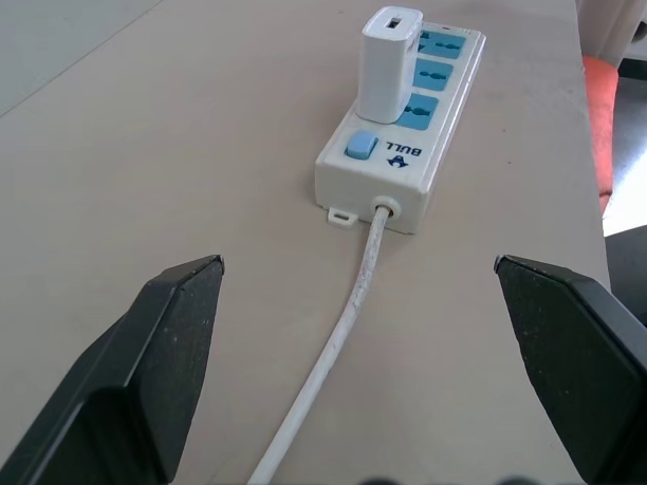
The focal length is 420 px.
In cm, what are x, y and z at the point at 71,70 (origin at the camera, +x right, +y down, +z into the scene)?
(-19.3, -13.2, 31.2)

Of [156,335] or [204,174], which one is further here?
[204,174]

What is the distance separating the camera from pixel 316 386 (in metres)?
0.155

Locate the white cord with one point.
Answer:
(340, 332)

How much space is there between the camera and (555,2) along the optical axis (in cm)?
39.2

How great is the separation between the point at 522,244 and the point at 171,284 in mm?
187

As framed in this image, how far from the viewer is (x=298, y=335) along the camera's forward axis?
0.569 feet

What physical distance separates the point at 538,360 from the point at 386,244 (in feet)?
0.418

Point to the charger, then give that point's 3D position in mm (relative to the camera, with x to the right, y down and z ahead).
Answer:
(388, 67), at (30, -82, 193)

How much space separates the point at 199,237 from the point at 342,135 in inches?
3.49

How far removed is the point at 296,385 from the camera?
0.159 meters

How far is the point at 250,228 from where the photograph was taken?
21.3 centimetres

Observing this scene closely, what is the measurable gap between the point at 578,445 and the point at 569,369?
0.041 ft

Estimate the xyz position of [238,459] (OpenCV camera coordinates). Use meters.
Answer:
(-0.029, 0.075, 0.143)

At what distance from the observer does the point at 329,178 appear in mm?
206

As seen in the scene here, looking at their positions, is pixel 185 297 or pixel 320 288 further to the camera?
pixel 320 288

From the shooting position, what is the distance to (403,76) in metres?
0.198

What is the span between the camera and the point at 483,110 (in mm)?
282

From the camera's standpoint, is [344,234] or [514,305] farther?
[344,234]
